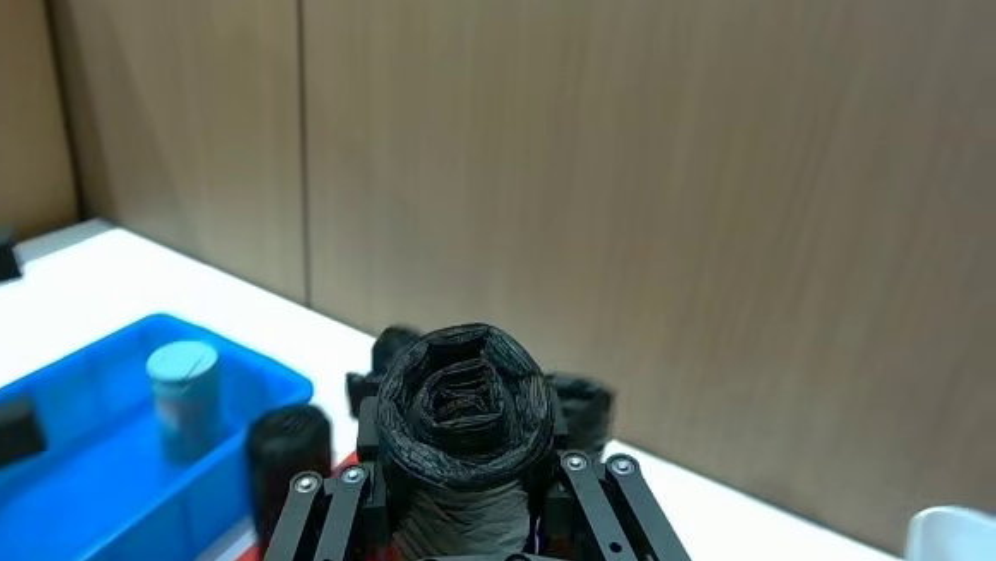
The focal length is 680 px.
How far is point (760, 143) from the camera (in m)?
0.425
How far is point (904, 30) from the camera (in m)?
0.363
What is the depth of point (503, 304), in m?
0.583
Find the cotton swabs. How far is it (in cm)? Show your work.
Position in the image: (180, 395)
Endpoints: (156, 408), (220, 395)
Size in pixels = √((220 − 156)² + (408 − 395)²) = 65 px
True size ≈ 4.5 cm
Distance = focal length × true size ÷ size in pixels = 680 × 4.5 ÷ 65 = 47.1 cm
